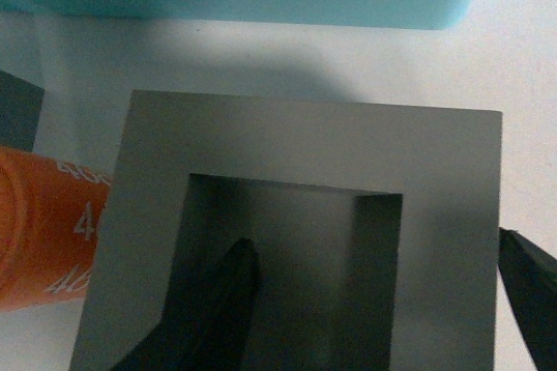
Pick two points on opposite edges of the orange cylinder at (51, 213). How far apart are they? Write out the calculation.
True size ≈ 4.2 cm
Edge pixels: (51, 160), (51, 302)
Size in pixels = 302 - 160 = 142 px
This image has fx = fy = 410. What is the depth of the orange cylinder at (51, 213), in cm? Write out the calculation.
Distance = focal length · true size / size in pixels = 410 · 4.2 / 142 = 12.1 cm
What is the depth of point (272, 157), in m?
0.093
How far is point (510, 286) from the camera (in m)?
0.094
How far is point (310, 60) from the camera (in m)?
0.185
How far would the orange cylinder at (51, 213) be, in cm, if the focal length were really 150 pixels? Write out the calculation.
Distance = focal length · true size / size in pixels = 150 · 4.2 / 142 = 4.4 cm
